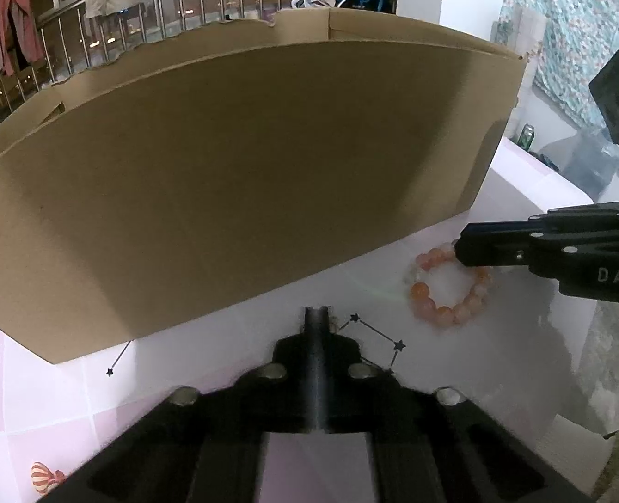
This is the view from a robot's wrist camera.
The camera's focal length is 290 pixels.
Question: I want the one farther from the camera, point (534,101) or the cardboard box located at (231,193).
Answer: Point (534,101).

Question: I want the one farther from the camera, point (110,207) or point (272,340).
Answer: Point (272,340).

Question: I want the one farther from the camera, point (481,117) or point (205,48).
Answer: Point (205,48).

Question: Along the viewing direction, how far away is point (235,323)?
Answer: ~5.3 in.

